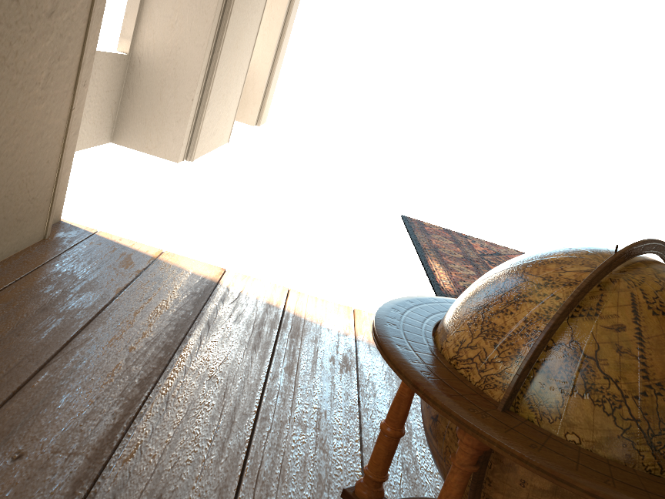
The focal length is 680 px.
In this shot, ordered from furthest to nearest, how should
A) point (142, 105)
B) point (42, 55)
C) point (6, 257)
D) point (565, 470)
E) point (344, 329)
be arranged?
point (142, 105) → point (344, 329) → point (6, 257) → point (42, 55) → point (565, 470)

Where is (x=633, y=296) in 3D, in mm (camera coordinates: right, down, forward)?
(728, 113, 1677)

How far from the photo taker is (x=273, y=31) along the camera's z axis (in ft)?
52.4

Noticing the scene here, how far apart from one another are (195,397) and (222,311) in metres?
1.20

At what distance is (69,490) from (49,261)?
2.27m

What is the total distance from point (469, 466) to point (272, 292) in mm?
3566

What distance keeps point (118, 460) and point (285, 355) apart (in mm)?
1562

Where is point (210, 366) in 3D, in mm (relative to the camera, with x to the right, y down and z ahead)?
(-645, 620, 3574)

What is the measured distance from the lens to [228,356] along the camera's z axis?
3762 mm

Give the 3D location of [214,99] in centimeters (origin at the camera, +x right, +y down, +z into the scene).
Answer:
(-167, -211, 961)

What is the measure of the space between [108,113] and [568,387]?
782cm

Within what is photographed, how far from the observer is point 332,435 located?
3.30m

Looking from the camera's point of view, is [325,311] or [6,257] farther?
[325,311]

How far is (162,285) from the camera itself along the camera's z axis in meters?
4.49

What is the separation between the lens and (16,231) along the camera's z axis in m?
4.14

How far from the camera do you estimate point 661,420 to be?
1541 millimetres

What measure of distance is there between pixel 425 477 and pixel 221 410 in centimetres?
100

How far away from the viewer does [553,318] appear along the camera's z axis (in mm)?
1616

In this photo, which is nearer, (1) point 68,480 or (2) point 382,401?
(1) point 68,480

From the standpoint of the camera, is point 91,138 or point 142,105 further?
point 142,105

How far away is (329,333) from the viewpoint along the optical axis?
461 cm

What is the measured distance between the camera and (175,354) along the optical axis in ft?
11.7

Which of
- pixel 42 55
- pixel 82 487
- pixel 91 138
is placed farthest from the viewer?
pixel 91 138
